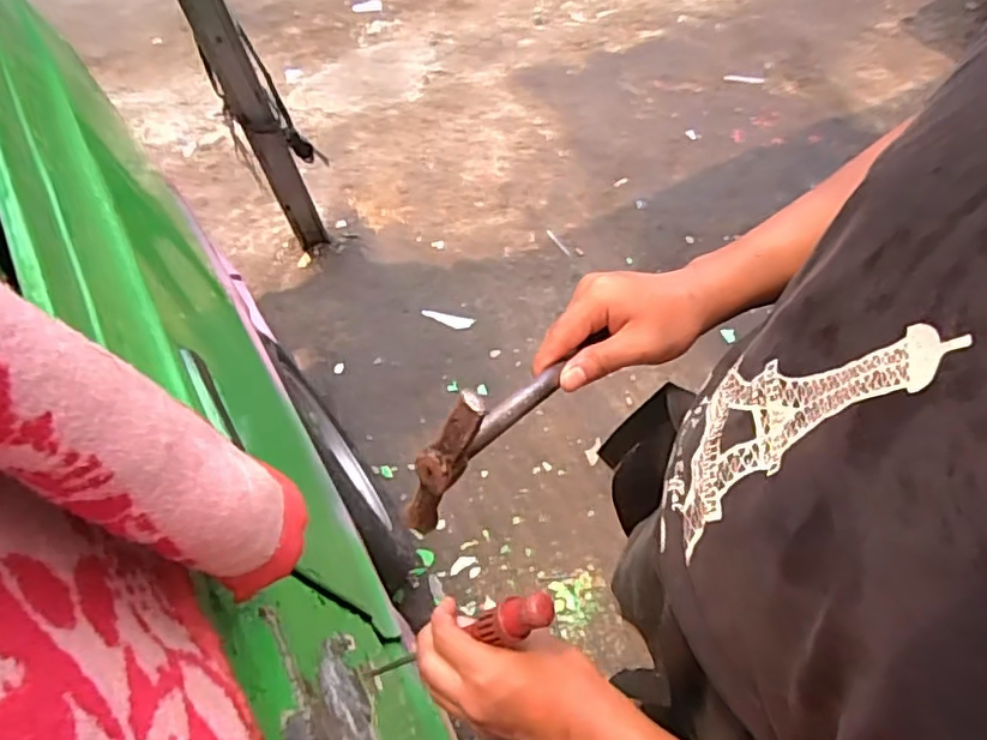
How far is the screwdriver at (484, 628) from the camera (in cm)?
49.0
